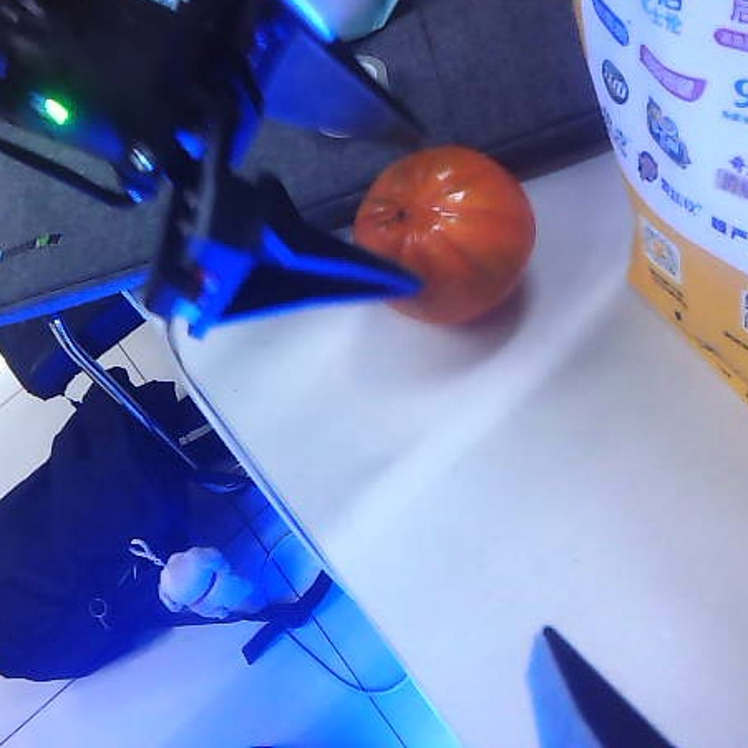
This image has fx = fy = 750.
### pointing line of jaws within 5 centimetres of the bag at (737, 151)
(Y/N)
N

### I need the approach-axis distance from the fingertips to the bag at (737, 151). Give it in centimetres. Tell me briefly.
I'd say 11.2 centimetres.

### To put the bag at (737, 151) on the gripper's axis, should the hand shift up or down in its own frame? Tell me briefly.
Shift up.

